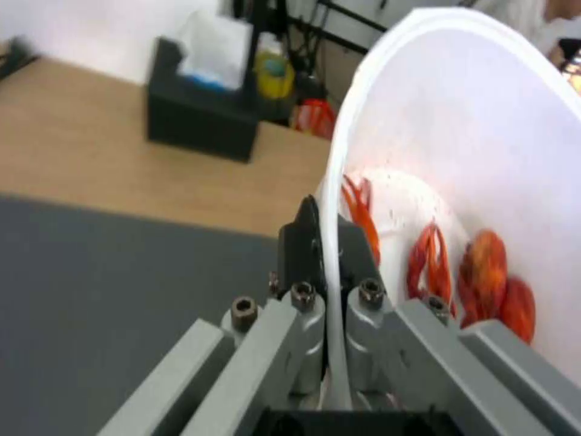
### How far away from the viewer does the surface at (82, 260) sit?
41.7 cm, roughly.

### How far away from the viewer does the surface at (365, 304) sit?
9.8 cm, roughly.

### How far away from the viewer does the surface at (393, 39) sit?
14.9 cm, roughly.

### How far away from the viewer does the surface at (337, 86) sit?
232.5 cm, roughly.

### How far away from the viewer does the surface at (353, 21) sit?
267.9 cm, roughly.

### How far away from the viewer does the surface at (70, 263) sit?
41.0 cm, roughly.

